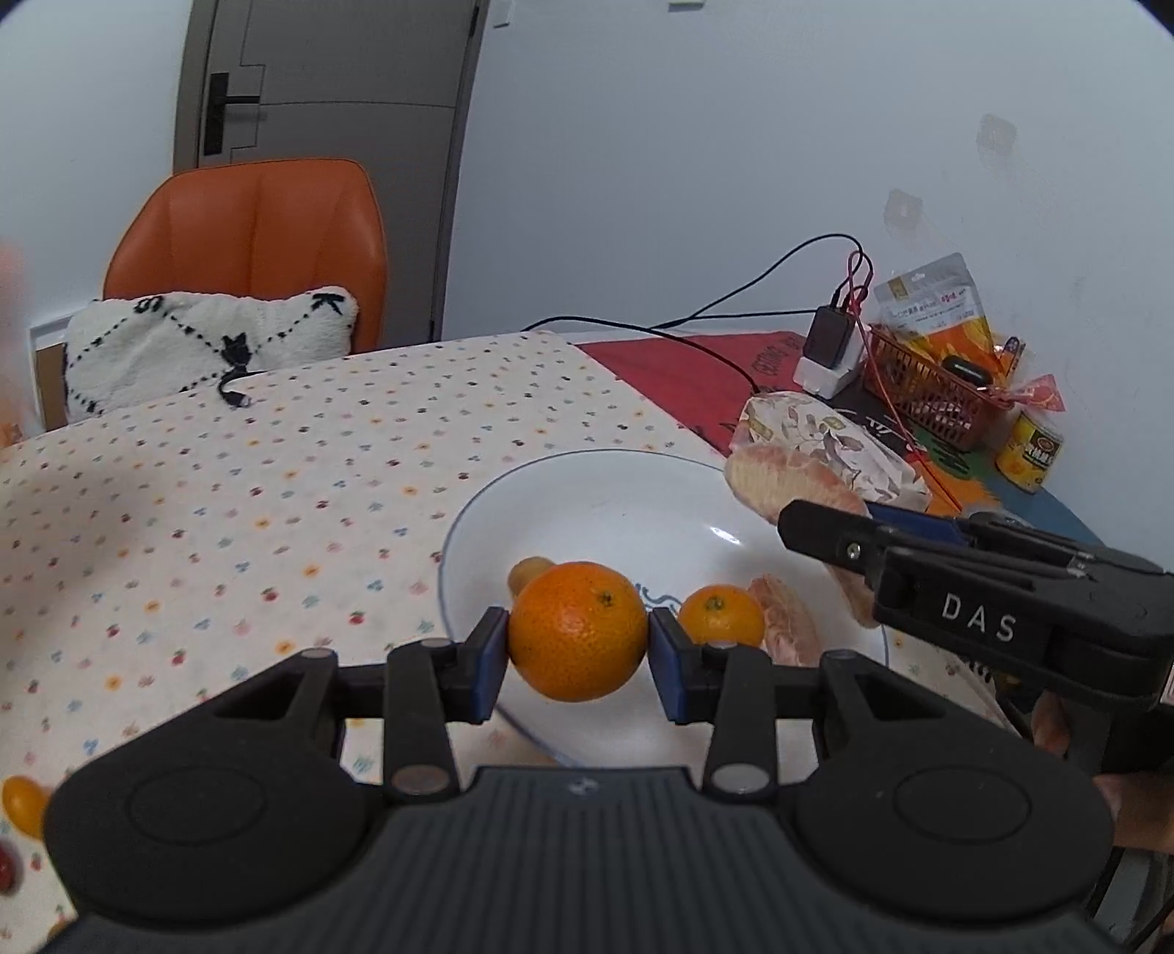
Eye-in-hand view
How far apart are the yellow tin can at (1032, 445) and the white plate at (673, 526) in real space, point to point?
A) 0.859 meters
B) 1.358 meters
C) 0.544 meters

C) 0.544 meters

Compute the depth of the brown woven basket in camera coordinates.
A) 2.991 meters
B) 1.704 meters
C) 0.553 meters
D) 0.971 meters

C) 0.553 meters

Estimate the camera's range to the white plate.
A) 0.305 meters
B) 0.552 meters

A) 0.305 meters

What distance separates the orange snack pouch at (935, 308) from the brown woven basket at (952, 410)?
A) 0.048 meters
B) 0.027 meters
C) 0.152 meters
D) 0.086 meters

C) 0.152 meters

